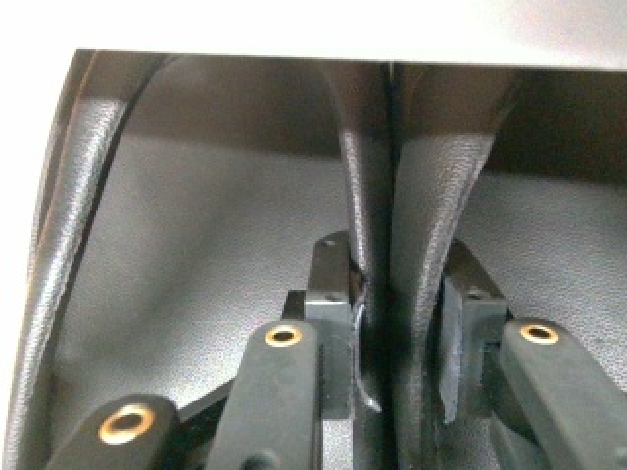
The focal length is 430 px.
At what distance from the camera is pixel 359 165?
85 mm

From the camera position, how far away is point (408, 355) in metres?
0.08

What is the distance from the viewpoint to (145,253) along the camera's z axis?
14.3cm

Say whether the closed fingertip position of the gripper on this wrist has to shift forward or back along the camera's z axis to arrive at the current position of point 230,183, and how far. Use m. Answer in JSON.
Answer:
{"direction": "forward", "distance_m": 0.027}

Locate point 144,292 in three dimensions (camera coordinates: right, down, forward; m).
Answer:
(-0.053, 0.018, 0.141)

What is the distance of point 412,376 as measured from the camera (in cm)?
8.3

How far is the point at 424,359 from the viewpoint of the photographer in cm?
8.2

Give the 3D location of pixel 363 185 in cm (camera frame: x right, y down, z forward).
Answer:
(1.0, -1.0, 8.6)

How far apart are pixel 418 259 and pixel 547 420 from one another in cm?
3.5

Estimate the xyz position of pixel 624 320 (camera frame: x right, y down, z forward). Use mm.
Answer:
(78, 21, 100)

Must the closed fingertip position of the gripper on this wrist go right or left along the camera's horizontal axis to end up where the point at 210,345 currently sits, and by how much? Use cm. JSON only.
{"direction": "left", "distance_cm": 4.9}

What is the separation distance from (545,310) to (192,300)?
0.334ft

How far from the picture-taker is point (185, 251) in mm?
140

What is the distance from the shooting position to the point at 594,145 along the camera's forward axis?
10.7cm

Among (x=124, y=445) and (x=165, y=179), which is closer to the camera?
(x=124, y=445)

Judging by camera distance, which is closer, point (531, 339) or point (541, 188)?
point (531, 339)

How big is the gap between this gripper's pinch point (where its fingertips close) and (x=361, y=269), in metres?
0.03

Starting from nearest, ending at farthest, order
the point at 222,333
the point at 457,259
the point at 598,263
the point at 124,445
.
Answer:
the point at 124,445, the point at 457,259, the point at 598,263, the point at 222,333

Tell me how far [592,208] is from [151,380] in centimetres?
13.5

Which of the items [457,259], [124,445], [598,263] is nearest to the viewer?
[124,445]

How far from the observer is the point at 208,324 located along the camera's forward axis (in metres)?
0.13

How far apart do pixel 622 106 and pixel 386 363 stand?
0.09 meters

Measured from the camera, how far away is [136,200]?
0.15 m

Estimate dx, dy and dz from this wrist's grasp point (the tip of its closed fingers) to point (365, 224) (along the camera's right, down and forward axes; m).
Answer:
(-0.008, -0.009, -0.024)

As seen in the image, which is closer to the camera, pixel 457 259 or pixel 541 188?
pixel 457 259

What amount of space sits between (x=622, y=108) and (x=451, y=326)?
78mm

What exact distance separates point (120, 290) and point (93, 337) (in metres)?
0.02
